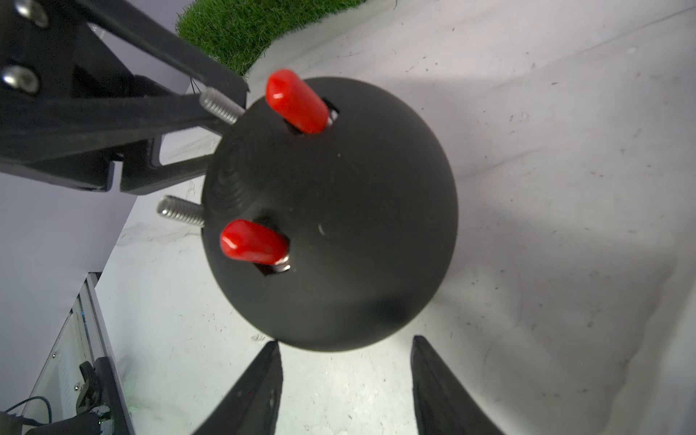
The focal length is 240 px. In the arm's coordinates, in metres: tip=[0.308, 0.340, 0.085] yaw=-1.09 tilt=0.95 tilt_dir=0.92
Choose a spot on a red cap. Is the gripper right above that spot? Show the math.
Red cap: at (293, 100)
Where the gripper would land: (402, 338)
Offset right in the image ~ 0.012 m (as if seen from straight overhead; perspective puts the point's pixel left of the landing spot)
Offset up in the image ~ 0.067 m
Image right, in the arm's axes = (cos(yaw), sin(yaw)) = (cos(-1.09), sin(-1.09)) = (0.462, -0.887)
Image up, in the arm's axes = (-sin(yaw), cos(yaw)) = (0.887, 0.462)
Move = offset right * image right + offset up * image up = 0.012 * (0.462, -0.887) + 0.067 * (0.887, 0.462) = (0.065, 0.020) m
Target = tip + move = (0.308, 0.340) + (0.065, 0.020) = (0.373, 0.360) m
Distance to move = sqrt(0.065**2 + 0.020**2) = 0.068 m
Lined up (within 0.02 m)? 0.068 >= 0.02, so no
